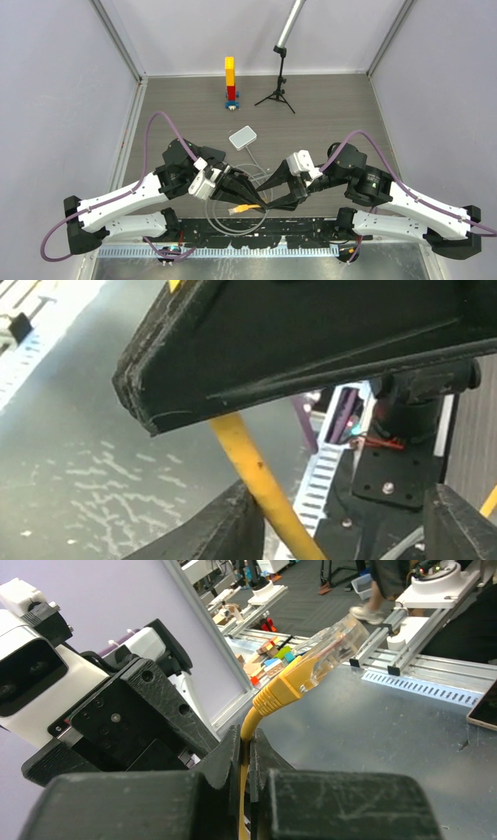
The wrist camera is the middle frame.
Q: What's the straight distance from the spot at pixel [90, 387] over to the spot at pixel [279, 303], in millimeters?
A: Straight line: 591mm.
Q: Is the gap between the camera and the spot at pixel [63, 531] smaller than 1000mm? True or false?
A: True
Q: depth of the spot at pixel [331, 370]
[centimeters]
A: Somewhere near 11.6cm.
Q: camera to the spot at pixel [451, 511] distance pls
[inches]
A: Somewhere near 4.3in.
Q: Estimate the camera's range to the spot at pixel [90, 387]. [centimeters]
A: It's 67.5cm away.
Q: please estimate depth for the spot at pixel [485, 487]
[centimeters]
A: Approximately 53.1cm.
